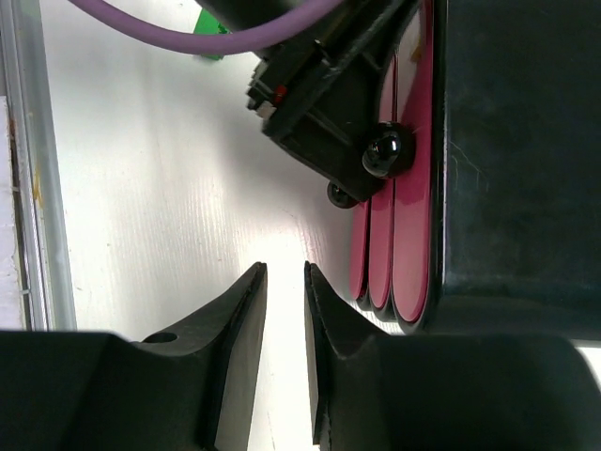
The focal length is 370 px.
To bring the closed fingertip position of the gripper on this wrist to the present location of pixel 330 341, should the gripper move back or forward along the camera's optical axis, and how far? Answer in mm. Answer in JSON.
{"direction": "back", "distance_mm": 74}

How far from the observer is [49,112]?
34.2 centimetres

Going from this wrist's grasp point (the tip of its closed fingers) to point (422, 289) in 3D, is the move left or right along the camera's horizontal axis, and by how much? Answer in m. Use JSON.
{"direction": "right", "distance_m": 0.062}

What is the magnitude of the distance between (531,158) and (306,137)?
4.28 inches

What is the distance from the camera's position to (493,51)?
171 mm

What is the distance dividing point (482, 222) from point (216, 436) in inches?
5.49

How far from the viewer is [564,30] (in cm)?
17.4

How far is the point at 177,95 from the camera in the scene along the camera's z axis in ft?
1.146

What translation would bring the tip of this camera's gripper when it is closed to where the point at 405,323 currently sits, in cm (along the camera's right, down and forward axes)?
(5.9, 3.1, 3.7)

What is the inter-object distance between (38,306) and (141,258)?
9.9 cm

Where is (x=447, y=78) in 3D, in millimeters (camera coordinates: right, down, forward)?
(68, -71, 169)

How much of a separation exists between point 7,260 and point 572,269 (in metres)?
0.413

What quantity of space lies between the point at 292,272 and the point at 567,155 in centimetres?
22.8

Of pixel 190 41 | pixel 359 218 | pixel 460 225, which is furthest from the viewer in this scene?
pixel 359 218

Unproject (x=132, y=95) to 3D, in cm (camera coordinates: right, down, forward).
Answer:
(-16.0, -12.9, 34.7)

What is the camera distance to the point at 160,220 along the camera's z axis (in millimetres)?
338

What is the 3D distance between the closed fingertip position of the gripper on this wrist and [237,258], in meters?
0.196

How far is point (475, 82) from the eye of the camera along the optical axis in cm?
16.9

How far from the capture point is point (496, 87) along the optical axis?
16.9 cm

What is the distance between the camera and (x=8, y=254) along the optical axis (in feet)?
1.059

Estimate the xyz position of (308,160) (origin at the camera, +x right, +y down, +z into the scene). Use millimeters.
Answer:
(4, -40, 209)

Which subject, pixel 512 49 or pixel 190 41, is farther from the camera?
pixel 512 49

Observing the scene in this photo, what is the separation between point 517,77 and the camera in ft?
0.558

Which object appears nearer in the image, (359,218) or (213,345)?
(213,345)

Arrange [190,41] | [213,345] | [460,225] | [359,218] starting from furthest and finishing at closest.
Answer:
[359,218], [460,225], [190,41], [213,345]

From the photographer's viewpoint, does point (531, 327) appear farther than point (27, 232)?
No

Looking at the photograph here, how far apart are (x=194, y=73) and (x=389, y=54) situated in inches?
9.25
